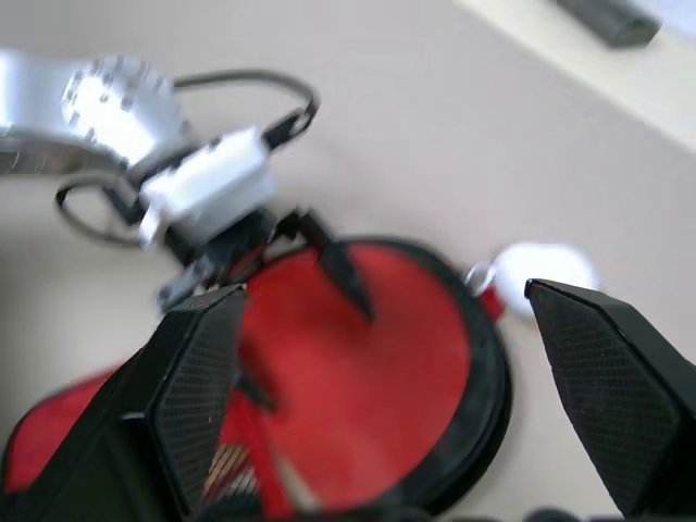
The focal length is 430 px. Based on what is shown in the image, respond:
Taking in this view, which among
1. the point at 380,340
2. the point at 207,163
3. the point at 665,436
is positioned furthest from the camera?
the point at 380,340

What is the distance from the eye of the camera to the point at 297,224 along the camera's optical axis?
256 mm

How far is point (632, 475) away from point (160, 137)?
0.226 meters

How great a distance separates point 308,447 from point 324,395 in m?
0.030

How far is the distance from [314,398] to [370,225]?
143mm

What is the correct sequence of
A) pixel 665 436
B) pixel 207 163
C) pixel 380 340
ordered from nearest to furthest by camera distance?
pixel 665 436 → pixel 207 163 → pixel 380 340

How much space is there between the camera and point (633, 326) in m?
0.072

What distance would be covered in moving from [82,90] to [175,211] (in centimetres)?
10.2

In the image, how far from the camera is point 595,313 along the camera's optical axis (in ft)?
0.252

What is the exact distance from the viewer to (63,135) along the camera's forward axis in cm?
21.3

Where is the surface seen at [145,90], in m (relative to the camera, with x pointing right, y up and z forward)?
(-0.104, 0.090, 0.223)

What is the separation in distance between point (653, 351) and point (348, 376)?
0.205m

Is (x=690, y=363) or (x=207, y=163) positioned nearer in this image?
(x=690, y=363)

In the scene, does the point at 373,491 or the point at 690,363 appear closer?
the point at 690,363

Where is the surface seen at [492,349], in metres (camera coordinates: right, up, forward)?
(0.097, -0.057, 0.277)

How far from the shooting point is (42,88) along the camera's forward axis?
0.214m

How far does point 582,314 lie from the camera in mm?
81

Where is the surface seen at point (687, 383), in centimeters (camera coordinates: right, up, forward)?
(5.0, -1.8, 6.1)

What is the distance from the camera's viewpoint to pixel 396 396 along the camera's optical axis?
254 mm

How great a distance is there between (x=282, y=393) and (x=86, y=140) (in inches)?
6.76

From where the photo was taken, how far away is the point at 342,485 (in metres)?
0.226

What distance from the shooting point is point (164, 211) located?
0.182 m

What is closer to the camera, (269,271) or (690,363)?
(690,363)
